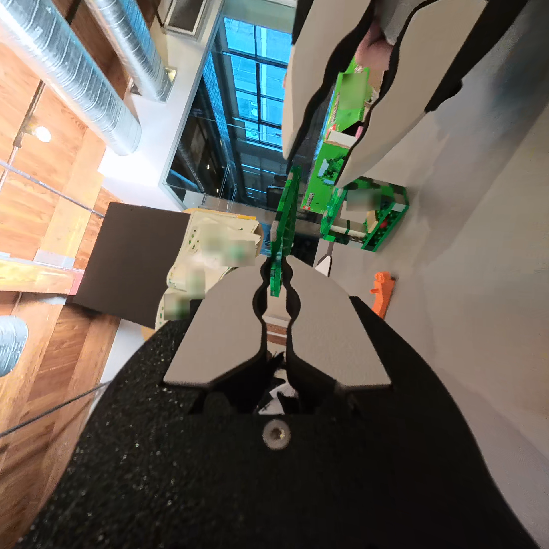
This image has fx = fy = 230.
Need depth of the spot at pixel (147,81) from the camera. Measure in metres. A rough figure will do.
Approximately 2.64 metres

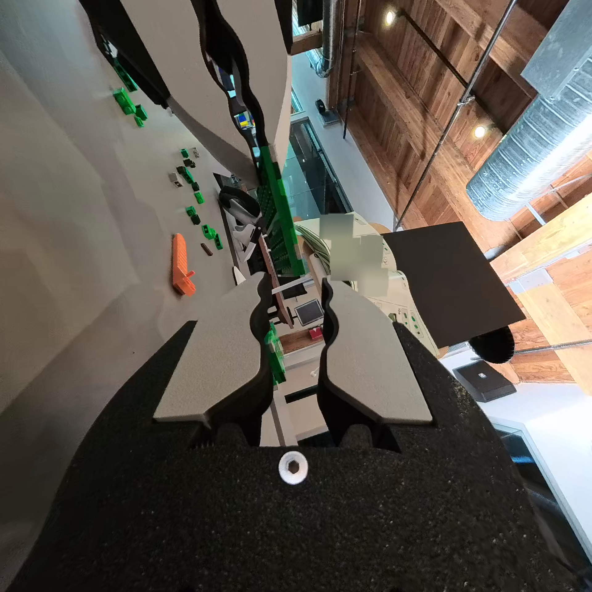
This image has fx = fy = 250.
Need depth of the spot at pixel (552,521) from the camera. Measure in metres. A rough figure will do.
Approximately 2.89 metres

